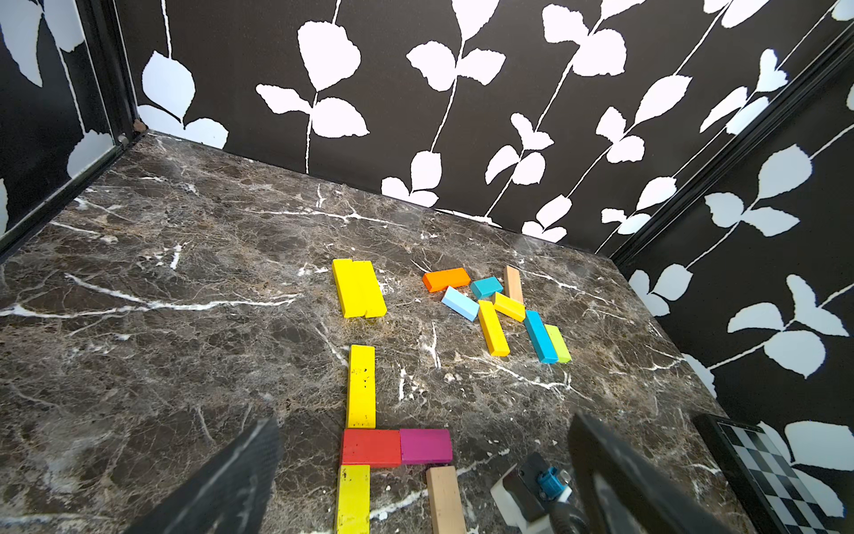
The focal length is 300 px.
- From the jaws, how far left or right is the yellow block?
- Left 6.6 cm.
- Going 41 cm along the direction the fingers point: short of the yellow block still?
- No.
